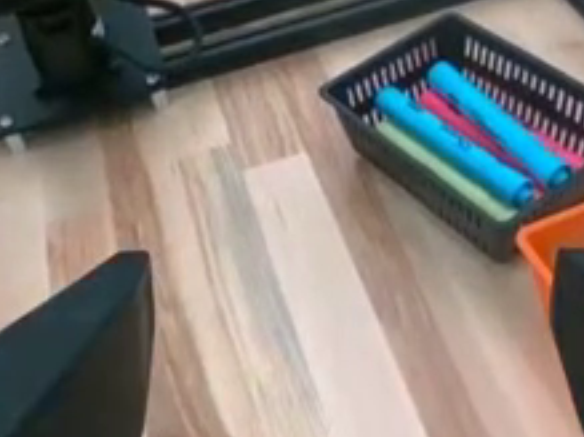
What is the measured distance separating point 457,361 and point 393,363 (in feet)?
0.105

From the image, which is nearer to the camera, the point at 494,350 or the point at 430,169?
the point at 494,350

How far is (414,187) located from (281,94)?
0.140 m

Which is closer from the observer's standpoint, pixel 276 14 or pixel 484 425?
pixel 484 425

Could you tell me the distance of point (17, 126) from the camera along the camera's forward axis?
0.591 meters

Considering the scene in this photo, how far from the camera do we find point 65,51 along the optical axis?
58.9 cm

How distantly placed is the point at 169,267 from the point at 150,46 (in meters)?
0.188

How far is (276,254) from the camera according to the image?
51.2 cm

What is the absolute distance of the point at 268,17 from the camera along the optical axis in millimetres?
661

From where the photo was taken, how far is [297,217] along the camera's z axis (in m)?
0.529

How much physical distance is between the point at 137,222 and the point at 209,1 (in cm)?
21.8

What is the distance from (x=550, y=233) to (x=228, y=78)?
28.8 centimetres

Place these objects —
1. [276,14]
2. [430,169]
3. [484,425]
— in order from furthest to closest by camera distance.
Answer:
[276,14]
[430,169]
[484,425]

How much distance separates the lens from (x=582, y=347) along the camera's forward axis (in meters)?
0.100

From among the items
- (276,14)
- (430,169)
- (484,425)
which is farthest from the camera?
(276,14)

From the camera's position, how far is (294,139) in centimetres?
57.4

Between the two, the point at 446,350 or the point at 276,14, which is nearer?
the point at 446,350

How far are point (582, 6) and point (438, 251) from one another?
0.791 feet

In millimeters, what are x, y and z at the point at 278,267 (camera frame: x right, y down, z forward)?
(-8, 27, 506)

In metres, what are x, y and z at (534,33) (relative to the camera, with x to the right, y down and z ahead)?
(0.172, -0.132, 0.610)

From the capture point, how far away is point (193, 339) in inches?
18.91

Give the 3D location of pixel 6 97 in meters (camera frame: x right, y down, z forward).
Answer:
(-0.205, -0.087, 0.609)

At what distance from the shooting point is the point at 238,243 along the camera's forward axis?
1.708 ft
